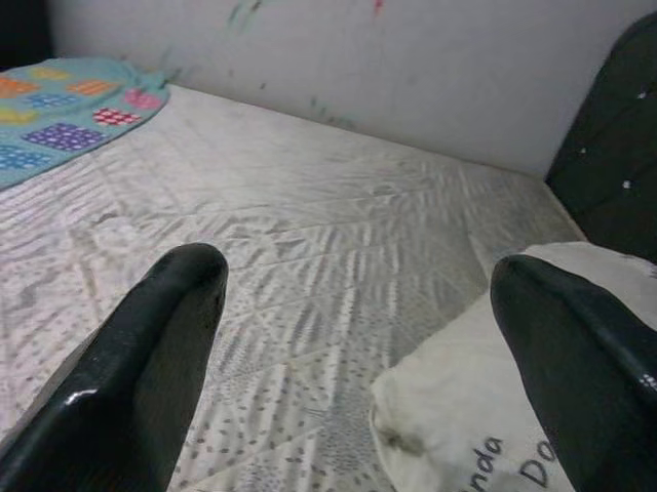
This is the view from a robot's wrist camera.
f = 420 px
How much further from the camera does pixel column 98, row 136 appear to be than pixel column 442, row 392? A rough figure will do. 0.54 metres.
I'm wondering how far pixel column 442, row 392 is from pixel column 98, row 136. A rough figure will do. 0.94 metres.
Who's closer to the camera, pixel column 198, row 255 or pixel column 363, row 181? Pixel column 198, row 255.
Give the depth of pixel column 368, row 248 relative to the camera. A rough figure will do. 0.81 metres.
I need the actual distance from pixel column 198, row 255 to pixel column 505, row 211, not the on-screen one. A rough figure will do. 1.13 metres.
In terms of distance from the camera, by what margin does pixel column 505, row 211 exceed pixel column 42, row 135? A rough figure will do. 0.19 metres.
